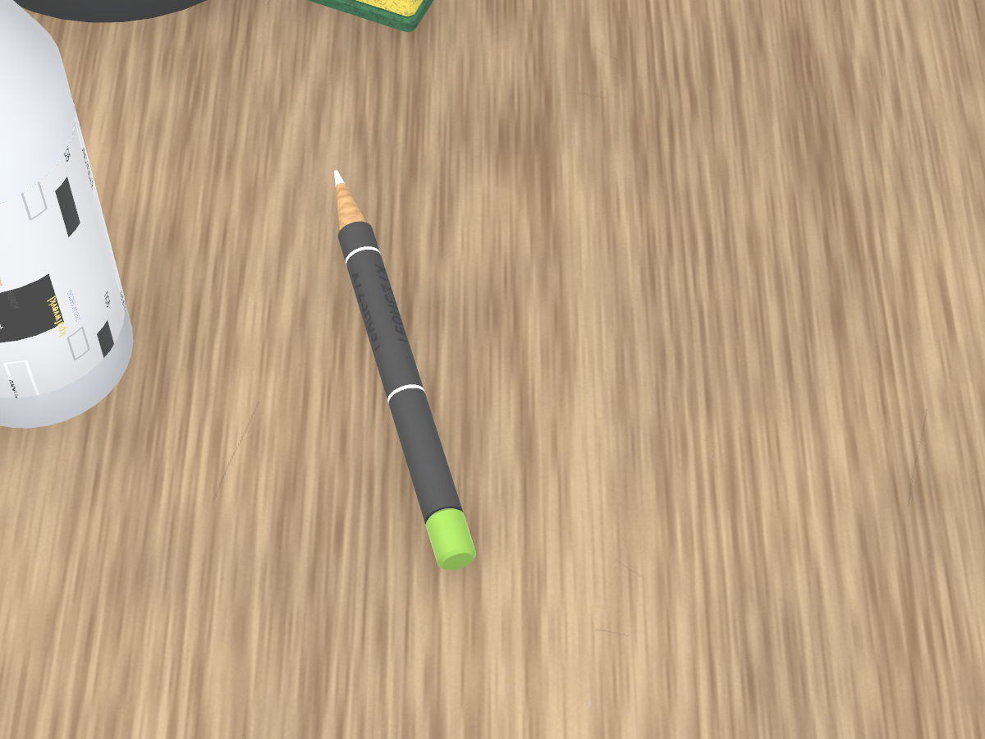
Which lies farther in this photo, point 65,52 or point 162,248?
point 65,52

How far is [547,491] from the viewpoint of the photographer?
465 millimetres

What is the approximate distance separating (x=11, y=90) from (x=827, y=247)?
0.242 meters

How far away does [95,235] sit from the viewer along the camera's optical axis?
1.445ft

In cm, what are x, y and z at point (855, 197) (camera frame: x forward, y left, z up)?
(52.4, -10.8, 5.1)

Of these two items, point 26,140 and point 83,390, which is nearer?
point 26,140

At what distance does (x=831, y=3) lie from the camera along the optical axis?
0.570 meters

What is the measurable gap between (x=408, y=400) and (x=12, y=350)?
0.103m

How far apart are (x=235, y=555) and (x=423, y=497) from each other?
0.051 metres

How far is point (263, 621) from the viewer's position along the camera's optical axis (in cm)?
44.2

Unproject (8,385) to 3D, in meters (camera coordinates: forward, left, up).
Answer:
(0.456, 0.126, -0.004)

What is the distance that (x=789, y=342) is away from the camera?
1.619 feet

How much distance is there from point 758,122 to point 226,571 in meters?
0.217

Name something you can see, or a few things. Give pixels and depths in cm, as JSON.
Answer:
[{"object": "pen", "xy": [403, 387], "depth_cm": 47.0}]

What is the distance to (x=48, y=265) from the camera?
16.76 inches

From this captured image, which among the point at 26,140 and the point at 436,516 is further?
the point at 436,516

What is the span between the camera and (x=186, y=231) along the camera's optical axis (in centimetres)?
51.3

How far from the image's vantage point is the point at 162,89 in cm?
54.4
